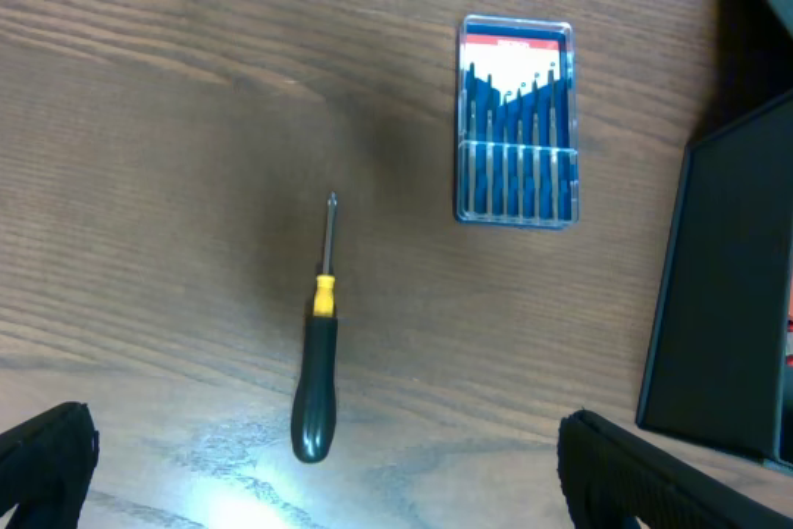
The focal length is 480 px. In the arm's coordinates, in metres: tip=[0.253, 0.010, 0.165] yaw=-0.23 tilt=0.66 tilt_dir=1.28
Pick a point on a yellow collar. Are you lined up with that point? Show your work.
Yellow collar: pixel (325, 297)
Where the gripper would land if lowered vertically: (312, 389)
Error right in the picture ≈ 0.006 m
Error up in the picture ≈ 0.049 m
Picture right, in the arm's axes = (cos(yaw), sin(yaw)) = (cos(-0.23), sin(-0.23)) = (0.974, -0.228)
Picture up, in the arm's axes = (-sin(yaw), cos(yaw)) = (0.228, 0.974)
Move = error right × picture right + error up × picture up = 0.006 × (0.974, -0.228) + 0.049 × (0.228, 0.974) = (0.017, 0.046) m
Target = tip + move = (0.253, 0.010) + (0.017, 0.046) = (0.270, 0.056) m
Length of the move = √(0.017² + 0.046²) = 0.049 m
Lined up (within 0.02 m)? 0.049 ≥ 0.02, so no
